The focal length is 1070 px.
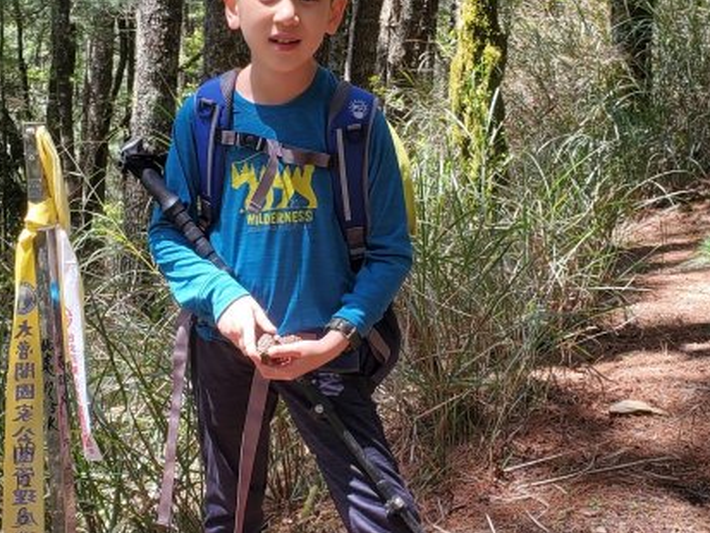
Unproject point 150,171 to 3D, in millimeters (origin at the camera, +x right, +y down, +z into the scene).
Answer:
(-470, -218, 2422)

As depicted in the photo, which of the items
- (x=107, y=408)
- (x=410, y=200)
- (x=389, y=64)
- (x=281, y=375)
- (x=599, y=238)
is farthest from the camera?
(x=389, y=64)

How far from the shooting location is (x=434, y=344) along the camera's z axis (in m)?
3.81

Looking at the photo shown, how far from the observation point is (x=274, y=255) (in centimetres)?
234

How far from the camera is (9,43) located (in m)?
21.6

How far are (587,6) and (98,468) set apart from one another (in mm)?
6596

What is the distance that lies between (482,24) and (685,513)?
2.92m

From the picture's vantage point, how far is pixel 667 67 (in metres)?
7.51

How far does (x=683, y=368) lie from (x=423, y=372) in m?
1.19

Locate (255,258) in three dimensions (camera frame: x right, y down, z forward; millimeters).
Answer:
(-223, -16, 2354)

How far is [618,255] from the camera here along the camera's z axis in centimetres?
501

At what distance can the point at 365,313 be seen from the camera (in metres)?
2.26

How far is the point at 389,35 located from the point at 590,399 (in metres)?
8.24

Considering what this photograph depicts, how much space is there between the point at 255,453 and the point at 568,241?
240cm

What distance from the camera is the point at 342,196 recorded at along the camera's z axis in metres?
2.35

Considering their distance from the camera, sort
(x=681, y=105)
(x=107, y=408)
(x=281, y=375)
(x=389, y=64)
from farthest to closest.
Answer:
(x=389, y=64), (x=681, y=105), (x=107, y=408), (x=281, y=375)

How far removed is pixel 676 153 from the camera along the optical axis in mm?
7126

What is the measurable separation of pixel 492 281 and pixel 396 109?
321cm

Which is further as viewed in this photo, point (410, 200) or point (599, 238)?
point (599, 238)

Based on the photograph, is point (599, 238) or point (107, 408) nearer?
point (107, 408)

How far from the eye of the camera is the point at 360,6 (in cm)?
1069

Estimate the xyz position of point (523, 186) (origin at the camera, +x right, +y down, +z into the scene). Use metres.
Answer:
(0.72, -0.35, 4.73)

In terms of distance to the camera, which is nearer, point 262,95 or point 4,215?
point 262,95
